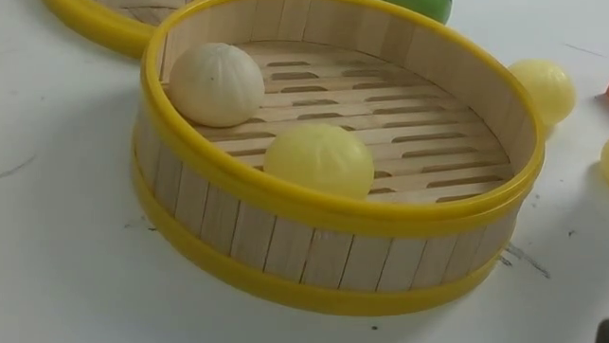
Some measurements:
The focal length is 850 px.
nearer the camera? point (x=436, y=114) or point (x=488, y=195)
Point (x=488, y=195).
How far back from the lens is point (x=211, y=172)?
38.5 cm.
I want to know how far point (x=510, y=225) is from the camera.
43.1 cm.
